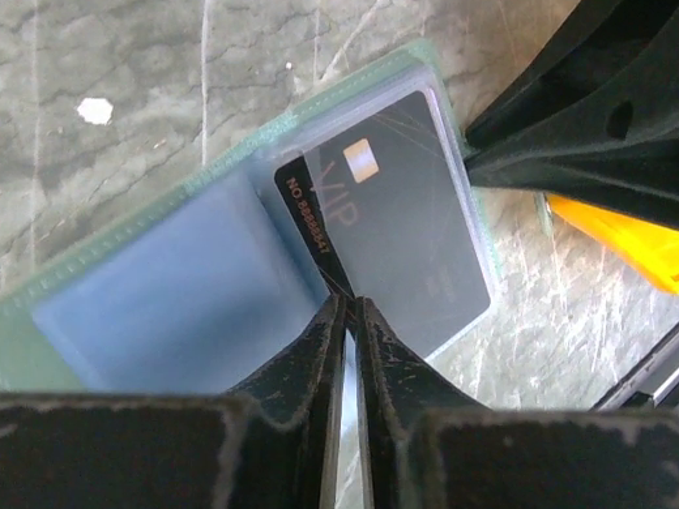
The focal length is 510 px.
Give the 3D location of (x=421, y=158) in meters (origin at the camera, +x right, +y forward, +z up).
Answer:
(0.025, 0.158, 0.030)

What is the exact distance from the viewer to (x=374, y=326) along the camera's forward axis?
0.383 ft

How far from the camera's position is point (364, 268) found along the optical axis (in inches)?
6.18

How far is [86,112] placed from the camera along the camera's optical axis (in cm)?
12.5

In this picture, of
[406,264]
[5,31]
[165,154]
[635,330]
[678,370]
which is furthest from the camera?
[678,370]

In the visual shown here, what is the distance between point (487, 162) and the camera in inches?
6.51

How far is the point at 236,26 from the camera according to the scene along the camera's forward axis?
0.140 meters

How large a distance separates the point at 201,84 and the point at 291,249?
51mm

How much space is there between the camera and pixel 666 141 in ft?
0.426

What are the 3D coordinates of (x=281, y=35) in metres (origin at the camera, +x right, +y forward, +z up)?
(-0.017, 0.148, 0.064)

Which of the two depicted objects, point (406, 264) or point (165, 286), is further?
point (406, 264)

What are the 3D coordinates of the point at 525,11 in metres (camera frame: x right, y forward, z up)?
(0.075, 0.200, 0.098)

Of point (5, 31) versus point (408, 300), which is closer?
point (5, 31)

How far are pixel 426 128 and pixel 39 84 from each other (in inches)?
4.06

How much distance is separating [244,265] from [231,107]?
4.5cm

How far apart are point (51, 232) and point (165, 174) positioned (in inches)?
1.22

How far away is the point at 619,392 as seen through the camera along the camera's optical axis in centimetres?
32.2

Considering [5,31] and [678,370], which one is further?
[678,370]

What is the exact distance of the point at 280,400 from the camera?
78mm

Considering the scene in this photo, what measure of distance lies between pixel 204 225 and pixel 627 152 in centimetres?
11.6

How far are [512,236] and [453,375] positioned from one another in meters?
0.065

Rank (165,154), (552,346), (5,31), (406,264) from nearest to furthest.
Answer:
1. (5,31)
2. (165,154)
3. (406,264)
4. (552,346)

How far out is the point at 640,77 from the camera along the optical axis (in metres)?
0.102
